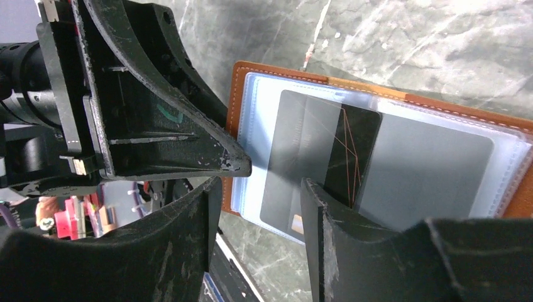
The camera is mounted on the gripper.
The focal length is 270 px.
Give the pixel coordinates of the holder.
Answer: (251, 75)
Can the camera see the grey card right now? Reply YES or NO.
Answer: YES
